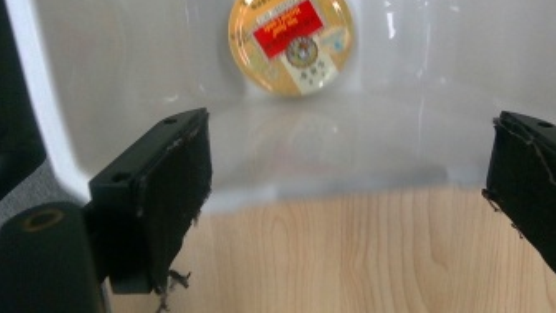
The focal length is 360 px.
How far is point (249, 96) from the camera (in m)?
0.234
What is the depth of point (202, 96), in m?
0.230
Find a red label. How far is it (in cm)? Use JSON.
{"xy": [298, 22], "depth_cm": 21.4}
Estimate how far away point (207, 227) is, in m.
0.255
